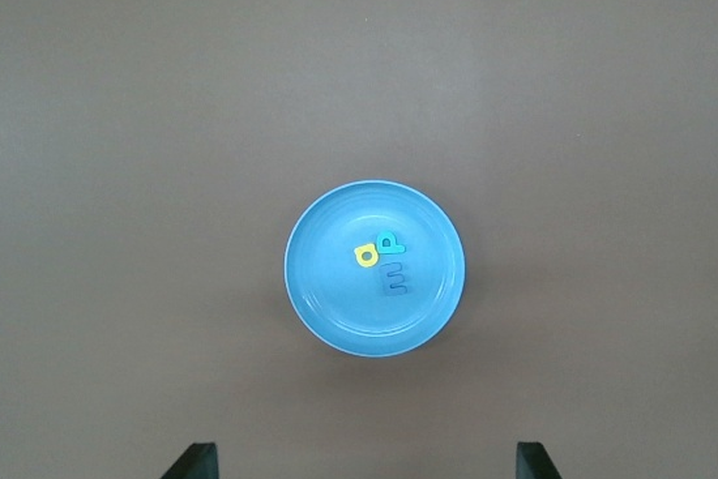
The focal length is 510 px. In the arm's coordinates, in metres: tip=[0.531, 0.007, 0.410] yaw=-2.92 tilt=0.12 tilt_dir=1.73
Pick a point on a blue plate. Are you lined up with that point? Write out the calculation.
Blue plate: pixel (375, 270)
Spot straight below the gripper: (394, 242)
Error right in the image ≈ -0.022 m
Error up in the image ≈ -0.032 m
Image right, in the arm's axes = (cos(yaw), sin(yaw)) = (cos(-2.92), sin(-2.92)) = (-0.976, -0.220)
Image up, in the arm's axes = (-sin(yaw), cos(yaw)) = (0.220, -0.976)
Move = error right × image right + error up × image up = -0.022 × (-0.976, -0.220) + (-0.032) × (0.220, -0.976) = (0.014, 0.036) m
Goal = tip + move = (0.531, 0.007) + (0.014, 0.036) = (0.545, 0.043) m
Length of the move = √(0.014² + 0.036²) = 0.039 m
Lined up (within 0.02 m)? 0.039 ≥ 0.02, so no
